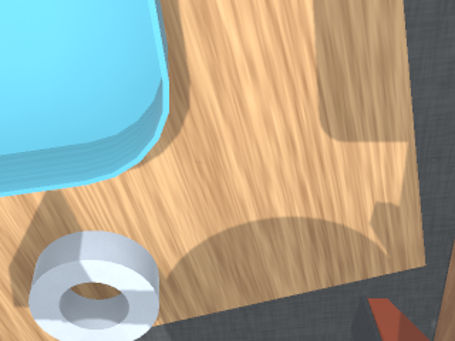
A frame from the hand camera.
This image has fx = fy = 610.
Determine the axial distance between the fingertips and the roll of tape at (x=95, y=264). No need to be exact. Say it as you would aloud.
Ten centimetres

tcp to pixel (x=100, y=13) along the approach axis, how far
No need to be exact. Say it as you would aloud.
Twelve centimetres

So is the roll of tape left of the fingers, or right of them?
Left

